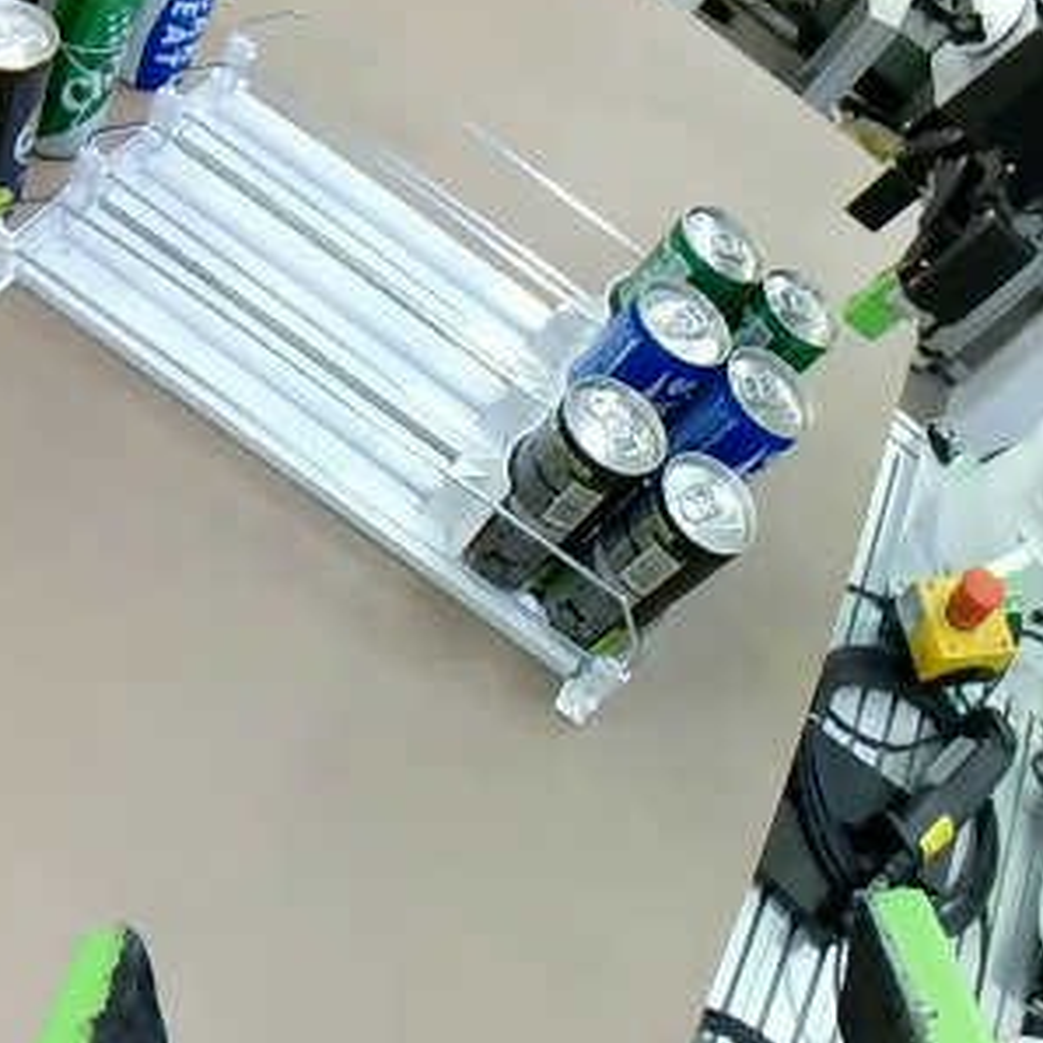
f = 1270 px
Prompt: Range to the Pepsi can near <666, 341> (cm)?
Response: 56.8 centimetres

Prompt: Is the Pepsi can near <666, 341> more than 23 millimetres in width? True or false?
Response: true

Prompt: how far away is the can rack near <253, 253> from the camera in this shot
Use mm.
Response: 672 millimetres

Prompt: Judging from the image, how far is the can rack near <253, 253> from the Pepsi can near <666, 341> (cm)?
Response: 23.8 centimetres

